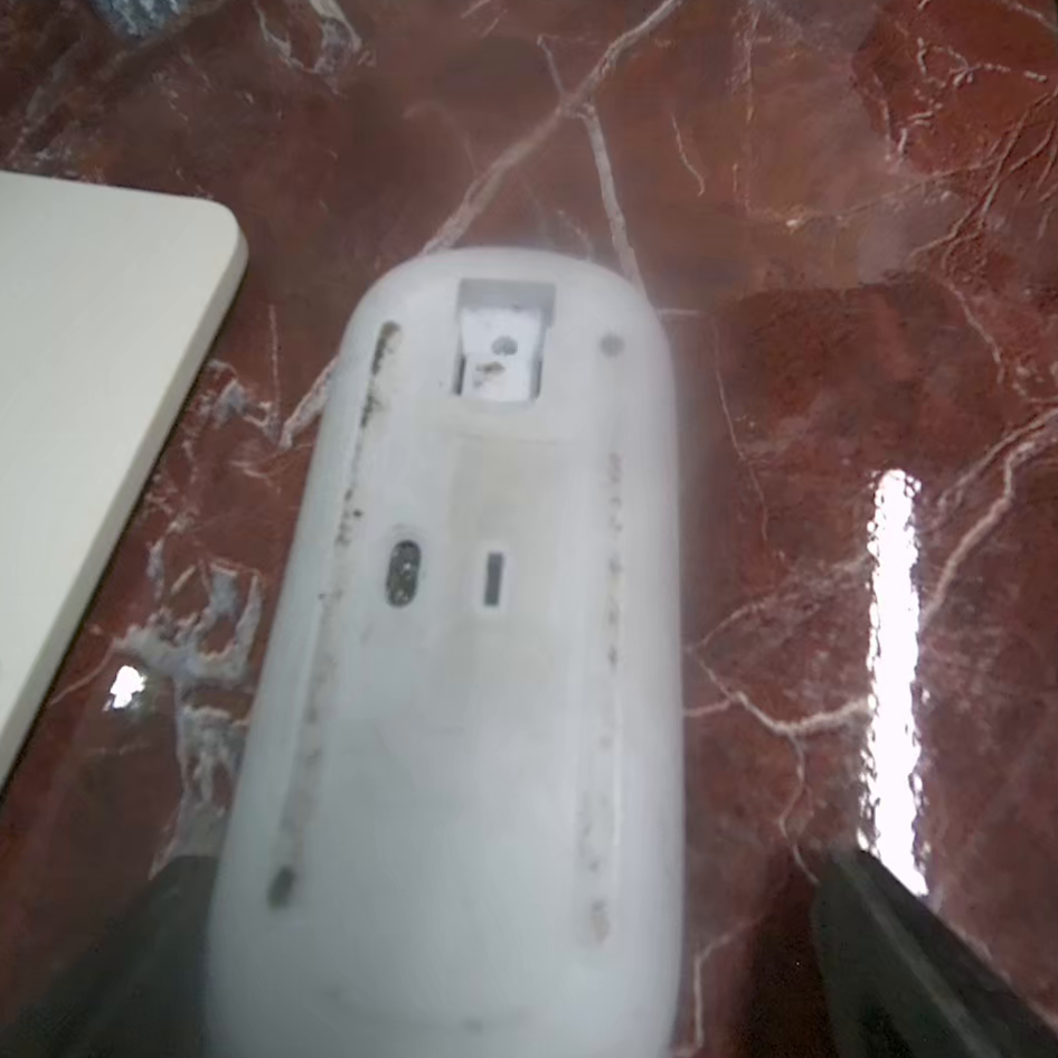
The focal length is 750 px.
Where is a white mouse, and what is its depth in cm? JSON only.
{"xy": [446, 899], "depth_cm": 7.8}
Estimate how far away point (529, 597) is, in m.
0.093
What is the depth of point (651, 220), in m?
0.148
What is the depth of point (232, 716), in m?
0.115
